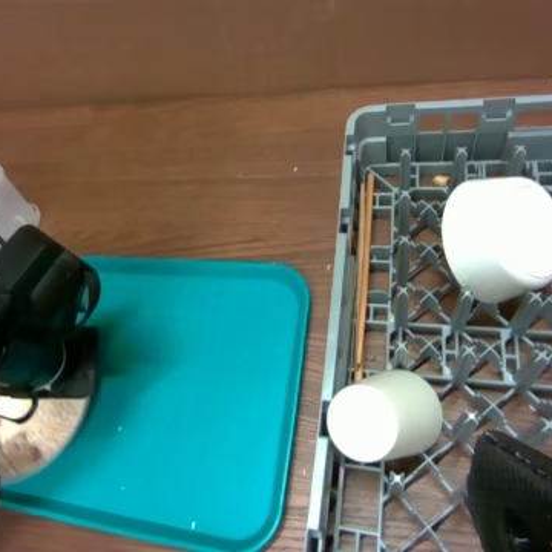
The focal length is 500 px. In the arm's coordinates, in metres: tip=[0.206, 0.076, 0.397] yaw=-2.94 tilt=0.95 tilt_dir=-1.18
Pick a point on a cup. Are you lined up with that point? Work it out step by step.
Cup: at (384, 420)
Where the gripper would land if lowered vertically: (344, 526)
Gap right in the image ≈ 0.040 m
Gap up in the image ≈ 0.067 m
Image right, in the arm's axes = (cos(yaw), sin(yaw)) = (cos(-2.94), sin(-2.94)) = (-0.980, -0.200)
Image up, in the arm's axes = (-sin(yaw), cos(yaw)) = (0.200, -0.980)
Move = gap right × image right + gap up × image up = 0.040 × (-0.980, -0.200) + 0.067 × (0.200, -0.980) = (-0.026, -0.074) m
Target = tip + move = (0.206, 0.076) + (-0.026, -0.074) = (0.180, 0.002) m
Distance to move = √((-0.026)² + (-0.074)²) = 0.078 m
Lined up (within 0.02 m)? 0.078 ≥ 0.02, so no
